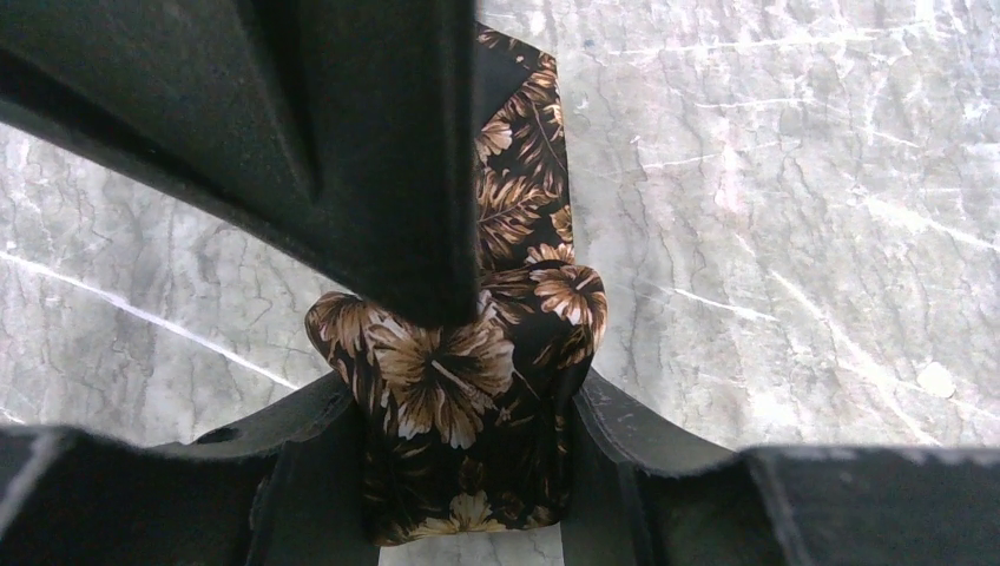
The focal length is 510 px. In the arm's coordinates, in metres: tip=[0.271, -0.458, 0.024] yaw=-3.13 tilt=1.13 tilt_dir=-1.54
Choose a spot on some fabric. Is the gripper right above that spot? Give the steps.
Fabric: pixel (464, 389)
Spot straight below the gripper: (477, 345)
Error right in the picture ≈ 0.003 m
Error up in the picture ≈ -0.014 m
Picture right, in the arm's axes = (cos(yaw), sin(yaw)) = (cos(-3.13), sin(-3.13)) = (-1.000, -0.012)
Picture up, in the arm's axes = (-sin(yaw), cos(yaw)) = (0.012, -1.000)
Move = error right * picture right + error up * picture up = 0.003 * (-1.000, -0.012) + (-0.014) * (0.012, -1.000) = (-0.003, 0.014) m
Goal = tip + move = (0.271, -0.458) + (-0.003, 0.014) = (0.268, -0.444) m
Distance to move = sqrt((-0.003)^2 + 0.014^2) = 0.014 m
Lined up (within 0.02 m)? 0.014 < 0.02, so yes
